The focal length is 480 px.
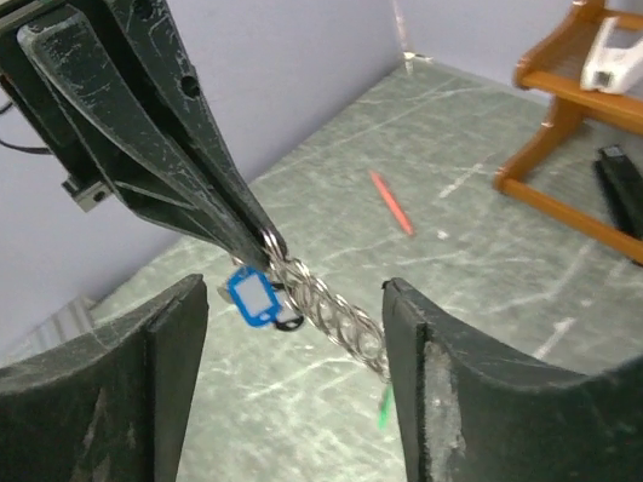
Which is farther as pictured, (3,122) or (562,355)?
(3,122)

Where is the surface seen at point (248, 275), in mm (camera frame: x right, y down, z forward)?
(-36, 17, 238)

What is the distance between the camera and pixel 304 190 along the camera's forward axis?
2.445ft

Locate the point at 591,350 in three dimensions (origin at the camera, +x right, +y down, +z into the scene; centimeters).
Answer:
(26.8, 10.9, 47.7)

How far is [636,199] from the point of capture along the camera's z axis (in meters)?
0.494

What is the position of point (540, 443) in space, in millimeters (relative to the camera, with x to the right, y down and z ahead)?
(25, 23, 54)

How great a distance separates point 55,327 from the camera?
2.369 ft

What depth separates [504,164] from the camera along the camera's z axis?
607 mm

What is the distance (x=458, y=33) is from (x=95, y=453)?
2.760ft

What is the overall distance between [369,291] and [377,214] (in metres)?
0.125

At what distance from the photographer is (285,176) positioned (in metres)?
0.783

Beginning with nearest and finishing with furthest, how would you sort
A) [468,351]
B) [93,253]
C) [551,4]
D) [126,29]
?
[468,351] → [126,29] → [551,4] → [93,253]

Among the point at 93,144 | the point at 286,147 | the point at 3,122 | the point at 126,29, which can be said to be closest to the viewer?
the point at 126,29

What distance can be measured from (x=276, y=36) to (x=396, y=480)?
0.631 meters

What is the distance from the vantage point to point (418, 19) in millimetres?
834

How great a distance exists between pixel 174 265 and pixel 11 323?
0.258m

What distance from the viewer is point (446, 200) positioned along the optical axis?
2.130ft

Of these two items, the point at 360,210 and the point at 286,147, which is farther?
the point at 286,147

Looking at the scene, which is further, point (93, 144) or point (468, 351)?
point (93, 144)

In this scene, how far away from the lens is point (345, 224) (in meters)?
0.678

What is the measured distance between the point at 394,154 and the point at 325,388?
37.4 cm

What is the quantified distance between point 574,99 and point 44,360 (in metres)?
0.522

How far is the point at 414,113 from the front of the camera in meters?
0.780
